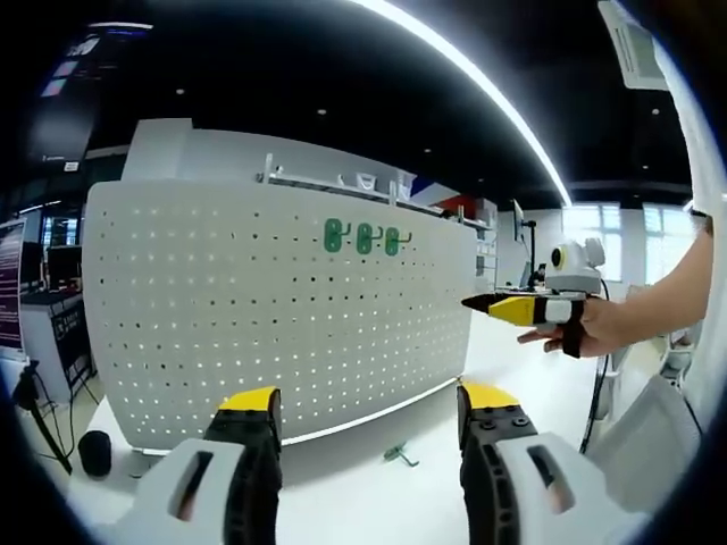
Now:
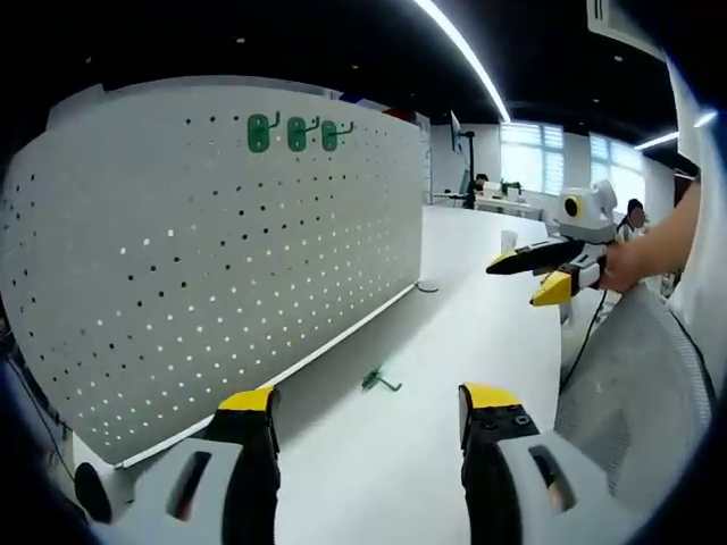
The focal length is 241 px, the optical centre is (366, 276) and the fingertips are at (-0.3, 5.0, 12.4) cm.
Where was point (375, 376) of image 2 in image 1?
[397, 451]
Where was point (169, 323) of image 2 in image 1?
[214, 349]
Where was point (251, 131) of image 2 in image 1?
[327, 233]
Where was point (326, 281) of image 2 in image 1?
[374, 365]
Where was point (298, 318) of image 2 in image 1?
[342, 390]
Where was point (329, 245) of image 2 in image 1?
[382, 336]
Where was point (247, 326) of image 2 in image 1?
[281, 375]
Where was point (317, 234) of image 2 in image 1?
[372, 325]
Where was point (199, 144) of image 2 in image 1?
[283, 235]
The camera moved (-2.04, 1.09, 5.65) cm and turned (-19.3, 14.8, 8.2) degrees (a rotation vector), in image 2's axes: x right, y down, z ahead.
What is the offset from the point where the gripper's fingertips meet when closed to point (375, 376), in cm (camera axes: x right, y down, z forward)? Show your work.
Match in image 1: (397, 451)
Lens distortion: too large to triangulate
Depth ≈ 30.4 cm
Right of the camera ≈ 1.1 cm
Down from the camera ≈ 13.4 cm
From the fingertips = (right, down, depth) − fingertips = (1.1, 13.4, 30.4) − (-0.3, 5.0, 12.4) = (1.4, 8.4, 18.0) cm
Would the fingertips close on that exact spot? no
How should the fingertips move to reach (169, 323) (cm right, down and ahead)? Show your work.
Match in image 1: (214, 349)
Lens distortion: too large to triangulate
Depth ≈ 17.3 cm
Right of the camera ≈ -19.2 cm
Down from the camera ≈ 4.5 cm
From the fingertips = (right, down, depth) − fingertips = (-19.2, 4.5, 17.3) − (-0.3, 5.0, 12.4) = (-18.9, -0.5, 4.9) cm
Would the fingertips close on that exact spot? no
